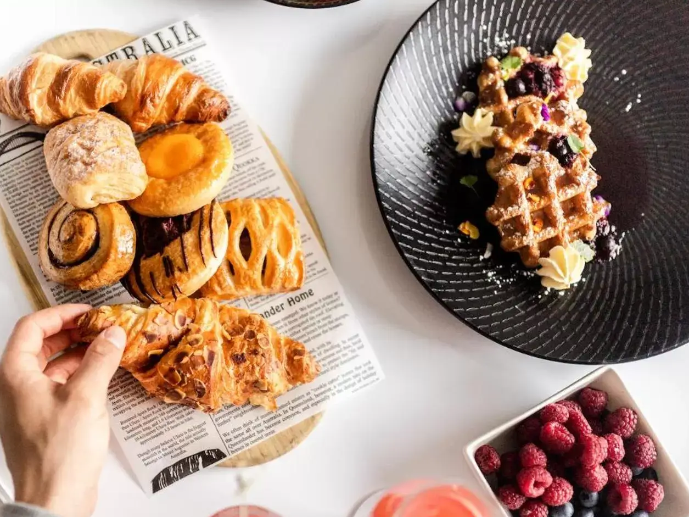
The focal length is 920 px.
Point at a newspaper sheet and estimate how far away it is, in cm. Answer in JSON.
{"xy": [296, 312], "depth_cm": 62.3}
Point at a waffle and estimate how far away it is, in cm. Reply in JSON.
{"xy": [544, 205], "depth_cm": 59.9}
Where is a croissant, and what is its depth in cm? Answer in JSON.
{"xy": [204, 352], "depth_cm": 57.4}
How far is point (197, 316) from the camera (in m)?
0.584
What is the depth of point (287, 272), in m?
0.596
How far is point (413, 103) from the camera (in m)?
0.603
